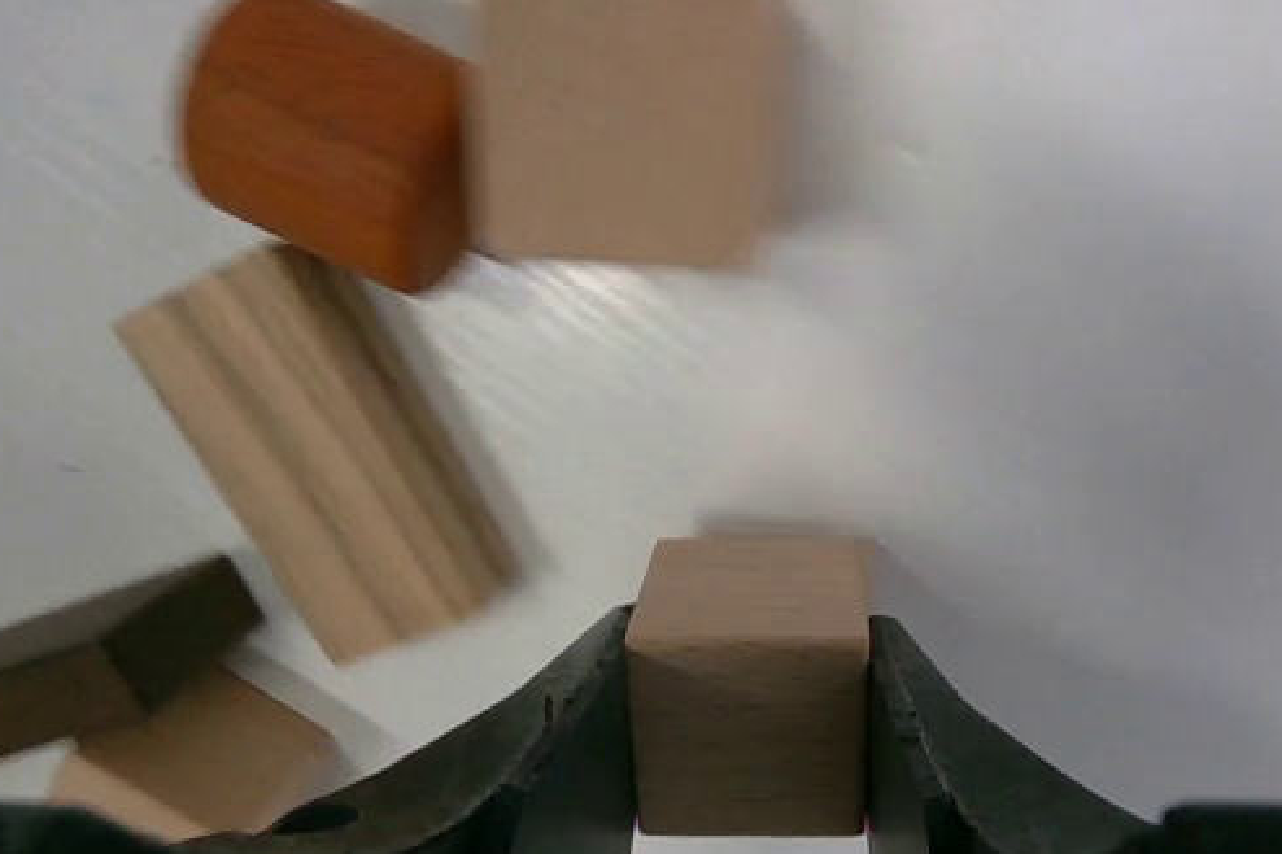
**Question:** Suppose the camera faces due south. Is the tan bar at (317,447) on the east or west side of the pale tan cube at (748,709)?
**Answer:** east

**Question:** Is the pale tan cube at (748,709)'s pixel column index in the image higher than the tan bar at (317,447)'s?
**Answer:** yes

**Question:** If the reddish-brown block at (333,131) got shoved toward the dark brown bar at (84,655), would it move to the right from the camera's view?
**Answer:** no

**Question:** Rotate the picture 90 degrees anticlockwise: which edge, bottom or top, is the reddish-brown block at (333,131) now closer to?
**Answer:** bottom

